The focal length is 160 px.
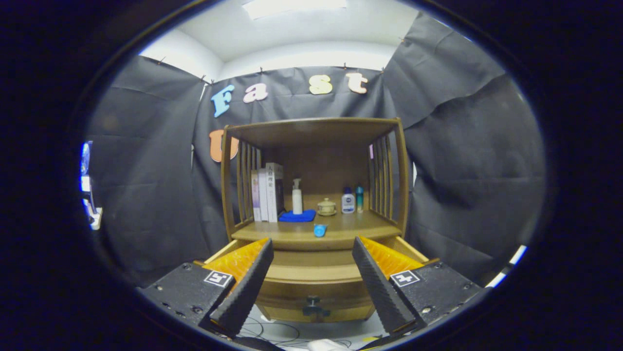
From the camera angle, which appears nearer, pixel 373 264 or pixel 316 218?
pixel 373 264

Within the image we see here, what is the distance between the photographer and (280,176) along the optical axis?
67.3cm

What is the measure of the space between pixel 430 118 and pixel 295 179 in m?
0.893

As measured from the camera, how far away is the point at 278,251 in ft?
1.684

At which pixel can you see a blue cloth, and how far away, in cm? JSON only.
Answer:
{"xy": [303, 217], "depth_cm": 60.9}

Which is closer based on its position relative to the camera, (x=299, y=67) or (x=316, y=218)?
(x=316, y=218)

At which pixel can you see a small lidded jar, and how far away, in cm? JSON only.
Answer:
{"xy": [326, 206], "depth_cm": 66.5}

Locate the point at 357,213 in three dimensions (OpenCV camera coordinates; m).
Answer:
(0.190, 0.188, 0.684)

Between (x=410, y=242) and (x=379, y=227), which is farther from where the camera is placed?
(x=410, y=242)

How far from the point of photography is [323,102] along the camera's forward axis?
45.03 inches

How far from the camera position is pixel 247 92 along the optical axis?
1067mm

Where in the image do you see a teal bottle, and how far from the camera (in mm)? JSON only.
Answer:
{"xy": [359, 199], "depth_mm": 713}

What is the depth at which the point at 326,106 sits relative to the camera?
1.151 metres

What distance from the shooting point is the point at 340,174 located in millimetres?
736

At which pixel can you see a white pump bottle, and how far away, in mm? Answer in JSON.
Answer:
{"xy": [297, 195], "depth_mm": 698}

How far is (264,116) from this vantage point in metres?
1.082

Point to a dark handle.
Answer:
[313,307]

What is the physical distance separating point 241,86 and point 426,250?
2.044m

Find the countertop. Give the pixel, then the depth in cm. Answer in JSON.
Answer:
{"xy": [340, 231], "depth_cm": 47.2}

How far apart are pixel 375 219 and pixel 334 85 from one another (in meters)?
1.280

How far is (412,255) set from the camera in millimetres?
284

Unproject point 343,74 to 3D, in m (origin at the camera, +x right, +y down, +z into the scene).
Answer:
(0.266, -1.151, 1.180)

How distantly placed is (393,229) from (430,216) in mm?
573
